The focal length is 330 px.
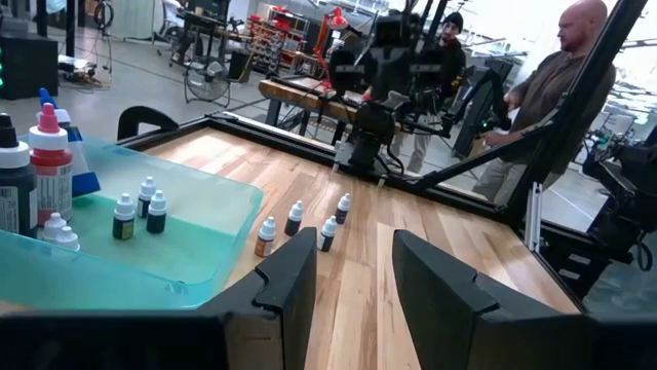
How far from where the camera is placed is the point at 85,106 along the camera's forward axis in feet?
9.637

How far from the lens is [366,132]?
73.2 cm

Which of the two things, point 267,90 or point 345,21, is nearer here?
point 267,90

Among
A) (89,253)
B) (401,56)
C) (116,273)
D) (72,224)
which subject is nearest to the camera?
(116,273)

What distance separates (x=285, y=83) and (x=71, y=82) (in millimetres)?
2850

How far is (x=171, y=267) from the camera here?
0.325 meters

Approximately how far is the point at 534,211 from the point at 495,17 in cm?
333.2

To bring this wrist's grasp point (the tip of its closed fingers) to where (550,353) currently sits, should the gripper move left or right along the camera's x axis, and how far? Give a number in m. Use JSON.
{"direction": "right", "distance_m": 0.018}

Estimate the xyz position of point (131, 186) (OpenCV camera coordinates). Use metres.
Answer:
(-0.237, -0.003, 0.393)

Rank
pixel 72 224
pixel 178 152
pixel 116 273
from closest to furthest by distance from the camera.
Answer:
pixel 116 273, pixel 72 224, pixel 178 152

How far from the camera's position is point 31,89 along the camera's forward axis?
2754mm

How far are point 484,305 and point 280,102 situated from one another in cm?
195.5

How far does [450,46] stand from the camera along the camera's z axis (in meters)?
0.526

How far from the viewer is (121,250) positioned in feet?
1.071

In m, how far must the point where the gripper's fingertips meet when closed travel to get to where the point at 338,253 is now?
0.335

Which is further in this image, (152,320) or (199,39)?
(199,39)

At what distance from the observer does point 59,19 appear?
151.71 inches

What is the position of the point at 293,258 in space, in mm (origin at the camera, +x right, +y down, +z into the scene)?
(-9, 17, 81)

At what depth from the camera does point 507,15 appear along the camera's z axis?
322.6 cm

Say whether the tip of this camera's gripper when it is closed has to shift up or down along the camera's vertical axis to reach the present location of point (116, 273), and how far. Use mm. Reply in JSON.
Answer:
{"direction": "down", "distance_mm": 38}

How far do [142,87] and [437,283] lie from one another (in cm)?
461.5

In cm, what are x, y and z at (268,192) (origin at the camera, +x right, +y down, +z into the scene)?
(-10.3, 0.6, 54.8)

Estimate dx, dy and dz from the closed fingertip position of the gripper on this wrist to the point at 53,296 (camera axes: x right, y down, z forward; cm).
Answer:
(-20.8, 5.8, 12.5)

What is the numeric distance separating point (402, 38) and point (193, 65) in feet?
14.572

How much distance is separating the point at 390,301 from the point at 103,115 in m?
3.308

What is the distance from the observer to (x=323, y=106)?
1.839 metres

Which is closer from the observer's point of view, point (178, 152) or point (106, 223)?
point (106, 223)
